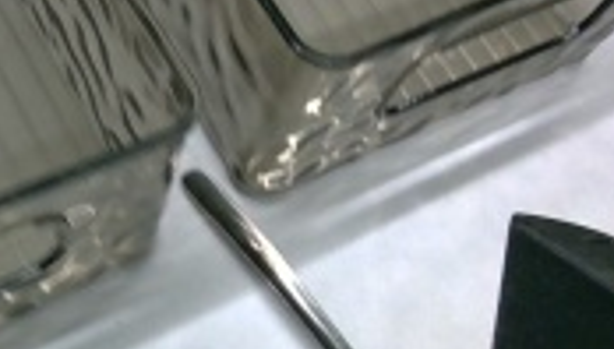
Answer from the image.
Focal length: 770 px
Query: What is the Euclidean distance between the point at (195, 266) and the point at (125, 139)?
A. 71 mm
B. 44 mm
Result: B
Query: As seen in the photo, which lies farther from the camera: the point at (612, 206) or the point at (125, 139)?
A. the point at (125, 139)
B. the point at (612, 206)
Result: B
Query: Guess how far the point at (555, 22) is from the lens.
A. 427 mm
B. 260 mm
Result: B
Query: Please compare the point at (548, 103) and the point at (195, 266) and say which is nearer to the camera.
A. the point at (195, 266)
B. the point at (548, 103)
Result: A
